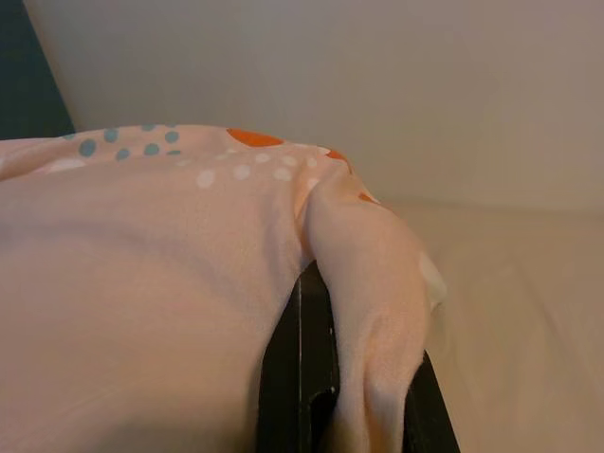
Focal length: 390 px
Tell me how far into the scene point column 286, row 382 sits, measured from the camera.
66mm
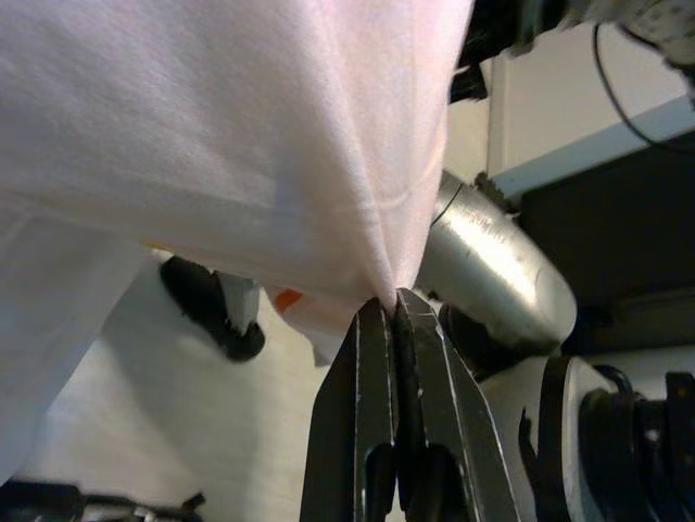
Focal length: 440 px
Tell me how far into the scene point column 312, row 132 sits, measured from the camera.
73mm
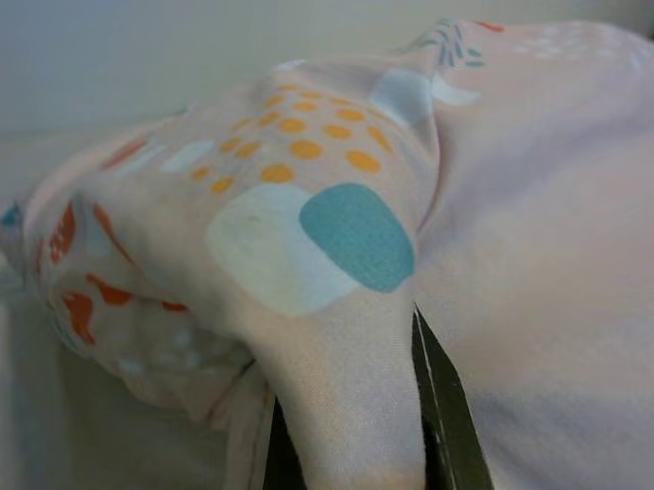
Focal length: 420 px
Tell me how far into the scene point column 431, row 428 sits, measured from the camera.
64mm
